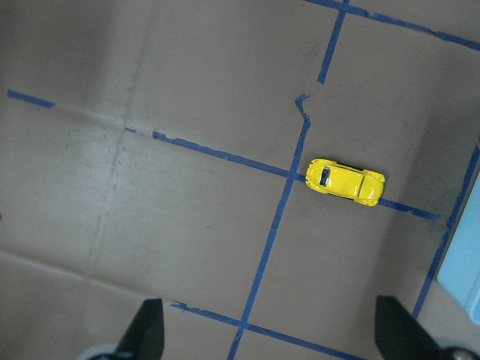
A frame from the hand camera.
What is the forward (approach-axis) distance from the jaw tips to the yellow beetle car?
Options: 536 millimeters | 323 millimeters | 118 millimeters | 195 millimeters
323 millimeters
Which direction and how far sideways to align the fingertips with the yellow beetle car?
Options: 107 millimeters to the right | 107 millimeters to the left
107 millimeters to the right
Wrist camera view: which way, up or down, to aim the gripper at the yellow beetle car?
Options: up | down
up
